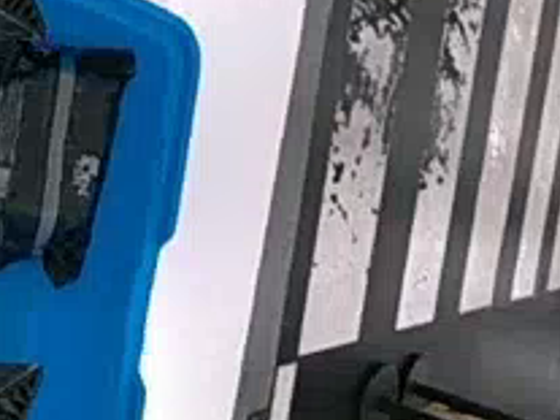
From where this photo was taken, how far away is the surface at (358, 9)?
Maybe 1959 mm.

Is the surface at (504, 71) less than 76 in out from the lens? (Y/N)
N

